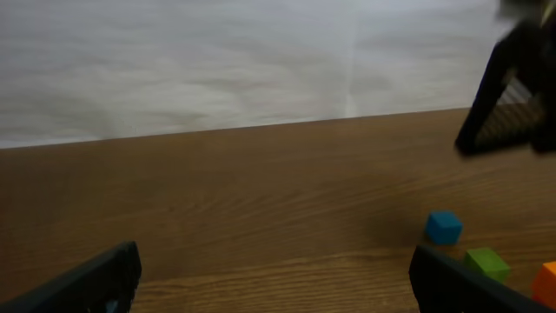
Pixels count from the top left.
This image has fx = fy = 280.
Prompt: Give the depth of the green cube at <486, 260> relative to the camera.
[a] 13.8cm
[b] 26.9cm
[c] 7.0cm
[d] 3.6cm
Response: b

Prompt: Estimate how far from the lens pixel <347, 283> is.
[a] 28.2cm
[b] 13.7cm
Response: a

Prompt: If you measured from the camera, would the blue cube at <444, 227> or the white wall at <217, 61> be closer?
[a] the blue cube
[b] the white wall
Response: a

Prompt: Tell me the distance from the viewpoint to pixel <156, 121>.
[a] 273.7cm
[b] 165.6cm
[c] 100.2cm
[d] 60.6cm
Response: d

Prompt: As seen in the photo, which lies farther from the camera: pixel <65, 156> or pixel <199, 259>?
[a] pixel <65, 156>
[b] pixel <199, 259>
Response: a

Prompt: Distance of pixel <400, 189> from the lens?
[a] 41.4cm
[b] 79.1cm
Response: a

